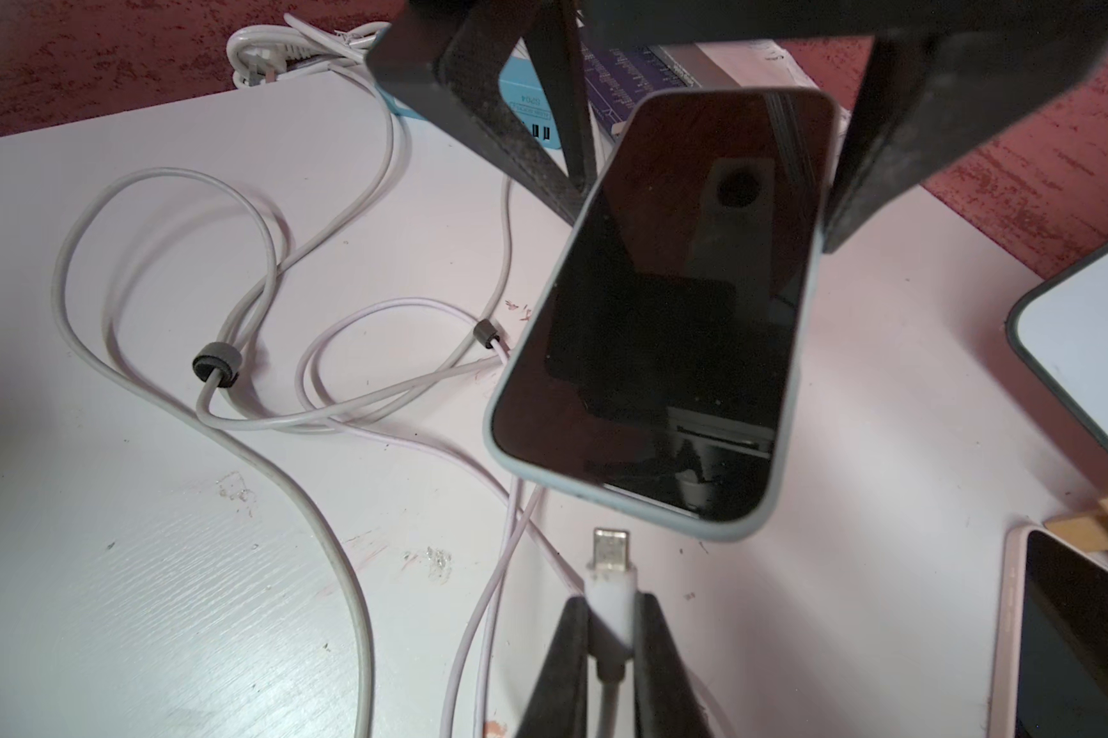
width across the phone	72 millimetres
d(the phone @ (663,318), the desk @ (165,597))	253 millimetres
the desk z-depth	195 millimetres
